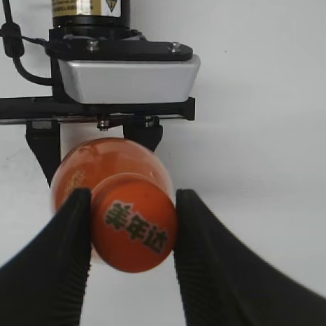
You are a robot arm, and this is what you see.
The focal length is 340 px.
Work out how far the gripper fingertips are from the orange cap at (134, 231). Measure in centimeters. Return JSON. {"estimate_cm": 1.3}
